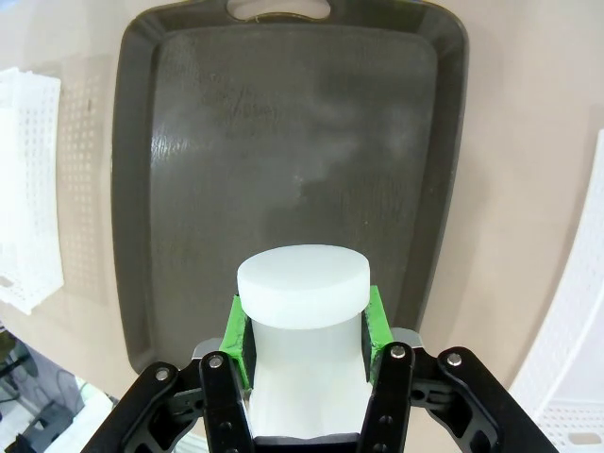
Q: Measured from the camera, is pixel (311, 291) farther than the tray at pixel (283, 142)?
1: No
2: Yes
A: 1: No
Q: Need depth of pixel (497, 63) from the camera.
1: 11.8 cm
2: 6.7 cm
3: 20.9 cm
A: 3: 20.9 cm
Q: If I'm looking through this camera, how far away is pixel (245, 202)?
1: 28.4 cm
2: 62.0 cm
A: 1: 28.4 cm
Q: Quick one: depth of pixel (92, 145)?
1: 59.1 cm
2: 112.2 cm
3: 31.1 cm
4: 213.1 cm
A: 3: 31.1 cm
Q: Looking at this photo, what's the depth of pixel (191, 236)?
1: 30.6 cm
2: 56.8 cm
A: 1: 30.6 cm
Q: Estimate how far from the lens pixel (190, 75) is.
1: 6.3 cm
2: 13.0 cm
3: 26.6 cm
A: 3: 26.6 cm
